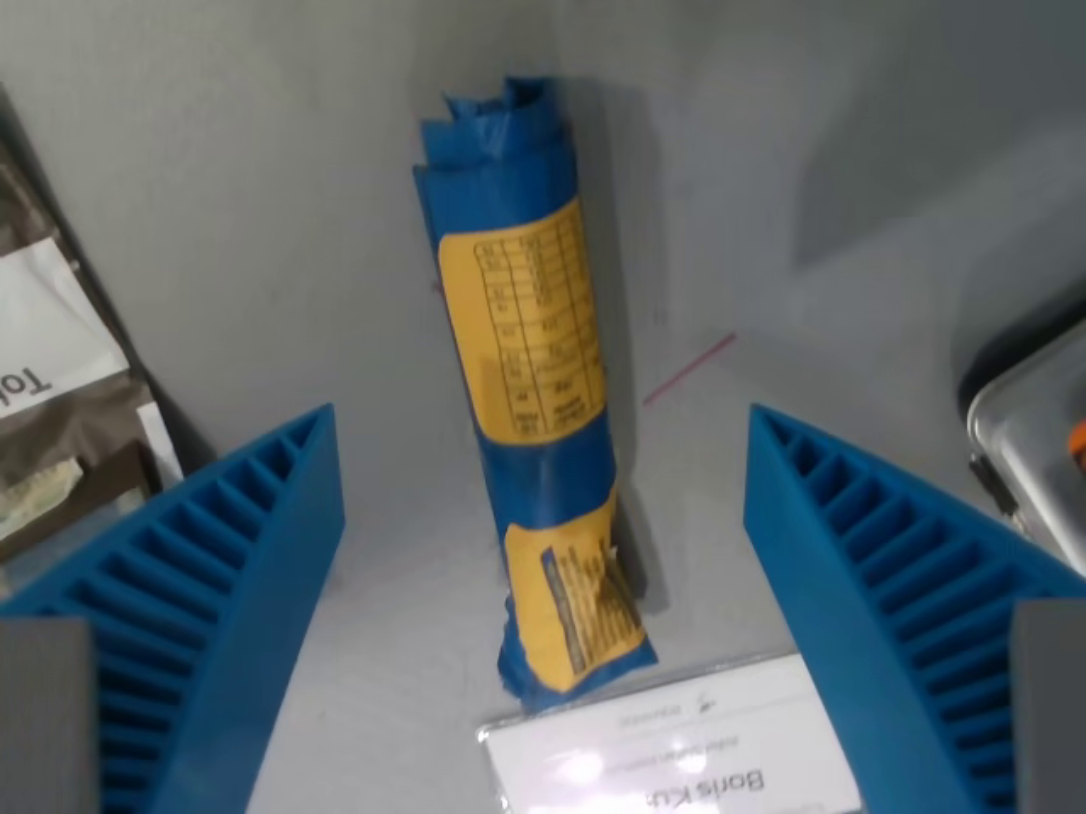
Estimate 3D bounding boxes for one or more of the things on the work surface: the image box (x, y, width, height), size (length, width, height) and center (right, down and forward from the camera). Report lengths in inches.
- blue yellow wrapper roll: [414, 80, 241, 631]; [5.9, 1.4, 1.3]; [0.0, 0.1, 9.7] in

